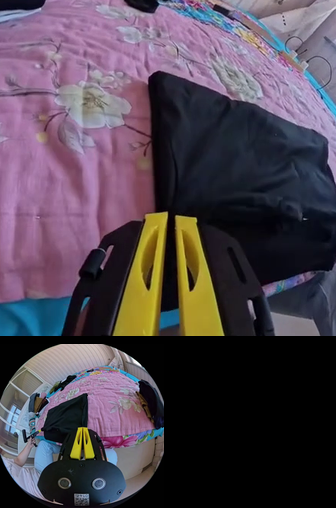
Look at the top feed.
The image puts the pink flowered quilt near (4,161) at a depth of 19.2 cm.
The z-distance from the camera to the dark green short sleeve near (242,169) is 31.4 cm.
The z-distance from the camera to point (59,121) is 24.1 cm.
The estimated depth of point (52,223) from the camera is 18.1 cm.
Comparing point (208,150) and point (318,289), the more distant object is point (318,289).
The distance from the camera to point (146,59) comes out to 42.2 cm.
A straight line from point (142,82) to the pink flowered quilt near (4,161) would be 24.7 cm long.
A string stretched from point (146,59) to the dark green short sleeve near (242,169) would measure 29.6 cm.
